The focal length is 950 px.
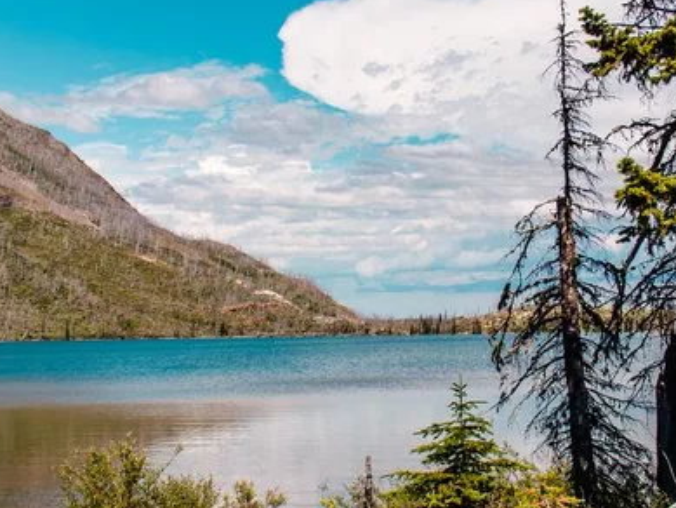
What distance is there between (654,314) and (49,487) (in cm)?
2021

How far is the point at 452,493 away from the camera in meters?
14.4

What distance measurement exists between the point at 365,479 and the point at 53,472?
615 inches

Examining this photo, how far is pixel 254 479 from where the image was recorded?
2786cm

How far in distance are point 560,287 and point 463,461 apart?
356cm

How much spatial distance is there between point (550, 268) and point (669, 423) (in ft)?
10.8

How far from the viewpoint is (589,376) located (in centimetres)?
1701

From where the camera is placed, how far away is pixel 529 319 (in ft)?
54.7

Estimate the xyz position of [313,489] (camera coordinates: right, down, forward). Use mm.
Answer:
(-677, 6548, 26020)

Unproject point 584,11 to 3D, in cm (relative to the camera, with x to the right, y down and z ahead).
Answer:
(311, -303, 1228)

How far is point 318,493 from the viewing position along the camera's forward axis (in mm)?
25302

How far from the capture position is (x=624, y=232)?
500 inches

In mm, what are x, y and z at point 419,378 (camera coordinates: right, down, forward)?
(6027, 9181, 69555)

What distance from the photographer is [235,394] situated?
60186mm

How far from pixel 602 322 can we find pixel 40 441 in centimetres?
2860

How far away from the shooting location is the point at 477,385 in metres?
58.7

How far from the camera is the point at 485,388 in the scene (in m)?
56.1

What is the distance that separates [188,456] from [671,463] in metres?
21.0
